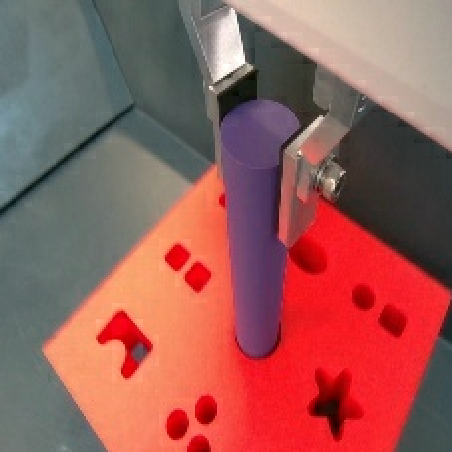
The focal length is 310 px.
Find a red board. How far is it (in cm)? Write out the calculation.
Position in the image: (152, 359)
Edge pixels: (87, 300), (404, 419)
Size in the image = sqrt((404 - 87)**2 + (419 - 300)**2) = 339 px
Physical size ~ 24.7 cm
Distance = focal length * physical size / size in the image = 310 * 24.7 / 339 = 22.6 cm
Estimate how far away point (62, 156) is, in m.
0.401
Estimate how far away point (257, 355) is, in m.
0.223
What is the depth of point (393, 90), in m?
0.070
